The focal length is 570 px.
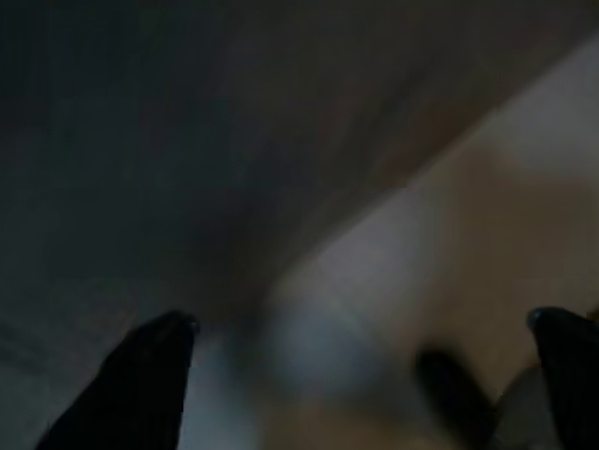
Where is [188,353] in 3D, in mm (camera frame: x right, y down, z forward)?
(-22, 25, 111)

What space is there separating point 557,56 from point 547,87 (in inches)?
4.64

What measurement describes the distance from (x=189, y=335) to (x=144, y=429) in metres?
0.028

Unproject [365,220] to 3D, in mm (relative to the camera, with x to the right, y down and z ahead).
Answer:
(95, -6, 817)

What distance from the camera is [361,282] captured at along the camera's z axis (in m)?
0.769

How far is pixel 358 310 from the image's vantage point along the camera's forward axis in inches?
29.56

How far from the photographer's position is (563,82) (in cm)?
98.0

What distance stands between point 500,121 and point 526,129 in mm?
46

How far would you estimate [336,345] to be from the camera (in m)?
0.725

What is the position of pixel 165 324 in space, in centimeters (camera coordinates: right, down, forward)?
(-2.5, 1.8, 10.5)

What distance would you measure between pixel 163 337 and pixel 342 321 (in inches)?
25.55

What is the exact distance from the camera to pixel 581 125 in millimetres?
945

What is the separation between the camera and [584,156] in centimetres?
91.9

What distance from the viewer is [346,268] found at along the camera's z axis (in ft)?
2.540

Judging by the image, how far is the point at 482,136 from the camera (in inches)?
35.63

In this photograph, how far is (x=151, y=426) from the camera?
8.9 centimetres
